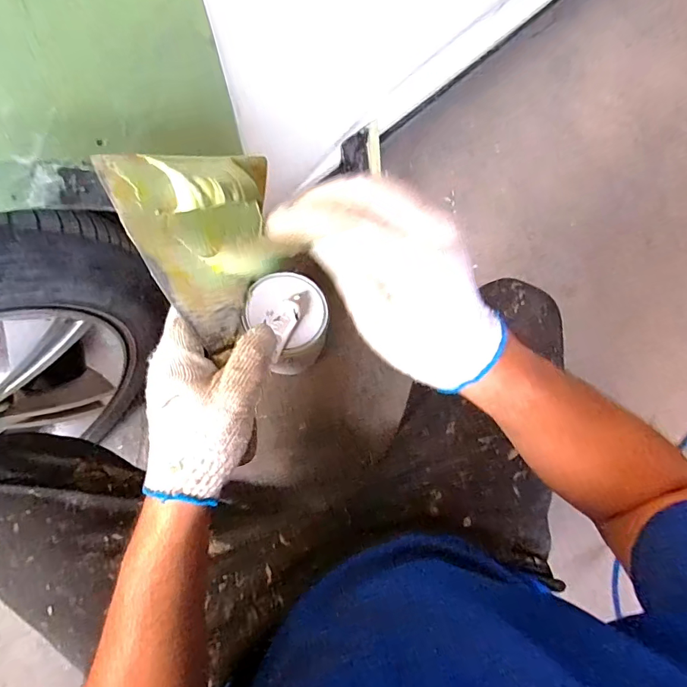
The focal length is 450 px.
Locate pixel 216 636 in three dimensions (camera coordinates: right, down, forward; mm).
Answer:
(-117, 269, 405)

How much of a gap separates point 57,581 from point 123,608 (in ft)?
0.565

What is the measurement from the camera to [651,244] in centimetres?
99.9

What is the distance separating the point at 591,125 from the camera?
1127 mm

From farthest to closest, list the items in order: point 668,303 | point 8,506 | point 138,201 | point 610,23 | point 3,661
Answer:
point 610,23
point 668,303
point 3,661
point 8,506
point 138,201

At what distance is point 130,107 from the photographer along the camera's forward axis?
14.11 inches

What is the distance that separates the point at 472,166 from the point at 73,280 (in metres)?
0.900

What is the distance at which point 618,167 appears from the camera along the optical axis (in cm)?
108.1

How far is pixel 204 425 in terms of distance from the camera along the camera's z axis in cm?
26.6

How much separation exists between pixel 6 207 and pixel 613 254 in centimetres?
107.9

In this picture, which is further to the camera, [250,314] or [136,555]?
[250,314]

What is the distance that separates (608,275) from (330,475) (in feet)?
2.394

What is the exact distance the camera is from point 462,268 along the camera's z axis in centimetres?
24.2

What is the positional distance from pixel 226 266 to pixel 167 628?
8.95 inches

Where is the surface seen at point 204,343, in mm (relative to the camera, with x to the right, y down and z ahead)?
(-92, 0, 295)

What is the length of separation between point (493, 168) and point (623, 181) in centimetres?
30.3

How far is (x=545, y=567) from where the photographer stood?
0.484 metres

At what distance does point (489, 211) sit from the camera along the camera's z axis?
1.027m

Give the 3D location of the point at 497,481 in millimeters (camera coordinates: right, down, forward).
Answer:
(162, 147, 473)

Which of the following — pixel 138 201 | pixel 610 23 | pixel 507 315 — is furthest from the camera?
pixel 610 23

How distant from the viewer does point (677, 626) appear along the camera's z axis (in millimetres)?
243

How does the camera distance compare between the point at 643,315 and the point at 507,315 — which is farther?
the point at 643,315

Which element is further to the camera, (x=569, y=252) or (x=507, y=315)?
(x=569, y=252)
